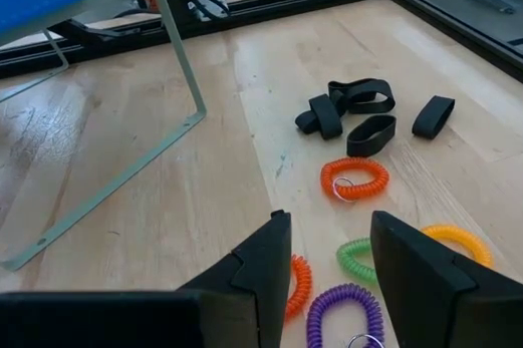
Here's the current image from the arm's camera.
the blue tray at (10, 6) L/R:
left
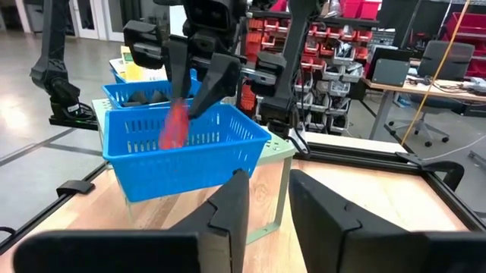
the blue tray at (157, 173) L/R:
left
